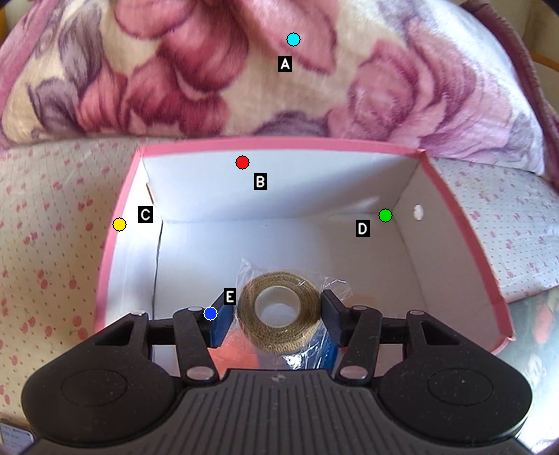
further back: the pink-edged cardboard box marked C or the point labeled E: pink-edged cardboard box marked C
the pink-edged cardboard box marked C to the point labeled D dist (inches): 11
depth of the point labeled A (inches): 10
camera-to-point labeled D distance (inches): 12
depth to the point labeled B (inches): 9
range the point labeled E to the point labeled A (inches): 12
